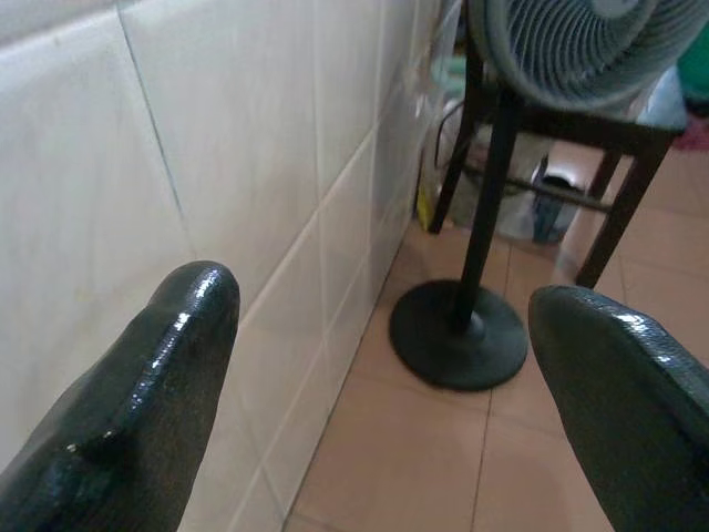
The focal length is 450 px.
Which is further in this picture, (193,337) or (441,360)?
(441,360)

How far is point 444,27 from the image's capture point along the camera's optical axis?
0.906m

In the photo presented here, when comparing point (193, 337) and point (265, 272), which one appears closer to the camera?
point (193, 337)

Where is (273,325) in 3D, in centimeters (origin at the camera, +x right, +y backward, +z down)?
(-8.1, -43.3, 5.7)

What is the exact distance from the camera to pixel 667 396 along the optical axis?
2.39 inches

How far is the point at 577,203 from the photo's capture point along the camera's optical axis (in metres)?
0.919

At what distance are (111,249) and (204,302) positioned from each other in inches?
6.23

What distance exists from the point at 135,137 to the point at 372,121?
41.2 centimetres

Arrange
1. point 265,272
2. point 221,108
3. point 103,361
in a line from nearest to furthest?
point 103,361 → point 221,108 → point 265,272

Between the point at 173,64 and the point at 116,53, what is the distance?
34mm

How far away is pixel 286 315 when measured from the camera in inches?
18.07

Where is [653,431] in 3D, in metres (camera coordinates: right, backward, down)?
(0.042, -0.063, 0.023)

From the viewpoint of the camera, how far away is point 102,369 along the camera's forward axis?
0.064m

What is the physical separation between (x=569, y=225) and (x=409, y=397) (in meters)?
0.615

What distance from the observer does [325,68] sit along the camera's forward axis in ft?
1.278

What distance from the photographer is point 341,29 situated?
40.2cm

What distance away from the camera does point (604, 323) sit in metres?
0.076

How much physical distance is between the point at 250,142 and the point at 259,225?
69mm

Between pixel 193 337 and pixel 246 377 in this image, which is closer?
pixel 193 337

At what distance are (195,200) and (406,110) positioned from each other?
1.891 ft

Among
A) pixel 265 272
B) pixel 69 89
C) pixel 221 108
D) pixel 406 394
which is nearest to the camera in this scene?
pixel 69 89

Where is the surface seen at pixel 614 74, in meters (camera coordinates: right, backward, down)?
(0.279, -0.485, -0.208)

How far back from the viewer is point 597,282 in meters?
1.060
